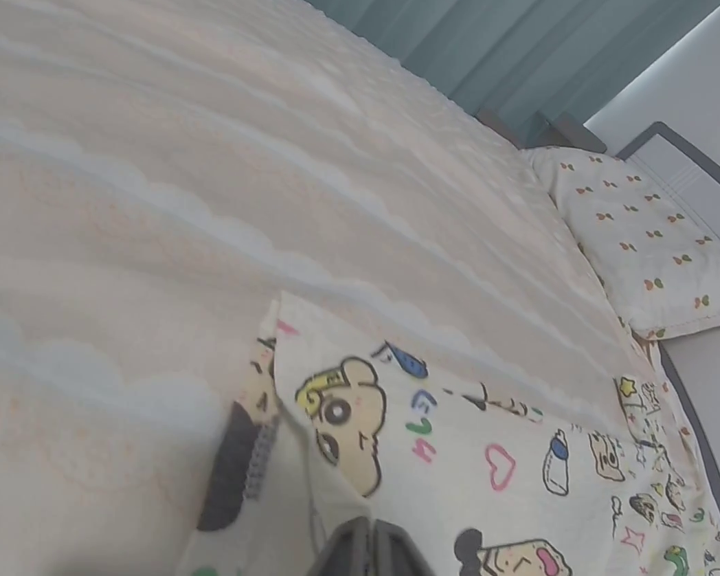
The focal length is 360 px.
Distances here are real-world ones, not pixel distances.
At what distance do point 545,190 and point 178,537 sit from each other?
3.225 ft

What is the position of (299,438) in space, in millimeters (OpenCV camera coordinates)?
(-18, 44, 97)

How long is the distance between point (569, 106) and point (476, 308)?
1.510 metres

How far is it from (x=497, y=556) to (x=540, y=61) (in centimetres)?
155.4

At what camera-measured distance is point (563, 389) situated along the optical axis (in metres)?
0.232

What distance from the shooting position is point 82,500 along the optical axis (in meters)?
0.057

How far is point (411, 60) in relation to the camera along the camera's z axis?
1.142 meters

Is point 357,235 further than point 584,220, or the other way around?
point 584,220

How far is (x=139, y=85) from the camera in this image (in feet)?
0.547

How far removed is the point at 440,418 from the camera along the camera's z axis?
12.6cm

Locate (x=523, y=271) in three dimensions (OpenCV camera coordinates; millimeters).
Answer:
(162, -19, 339)

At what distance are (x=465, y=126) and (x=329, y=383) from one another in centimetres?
77.3

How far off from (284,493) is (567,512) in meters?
0.144

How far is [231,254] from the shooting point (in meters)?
0.130

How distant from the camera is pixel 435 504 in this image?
10.6 centimetres

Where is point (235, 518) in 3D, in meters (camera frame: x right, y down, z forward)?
(-0.031, 0.055, 0.072)

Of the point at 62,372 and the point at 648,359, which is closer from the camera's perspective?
the point at 62,372

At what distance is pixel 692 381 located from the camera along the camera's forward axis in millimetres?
597

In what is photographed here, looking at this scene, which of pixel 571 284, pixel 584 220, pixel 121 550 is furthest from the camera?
pixel 584 220

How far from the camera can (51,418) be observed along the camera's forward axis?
0.210ft

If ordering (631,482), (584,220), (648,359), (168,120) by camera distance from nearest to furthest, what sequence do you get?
1. (168,120)
2. (631,482)
3. (648,359)
4. (584,220)

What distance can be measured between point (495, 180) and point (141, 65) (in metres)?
0.482
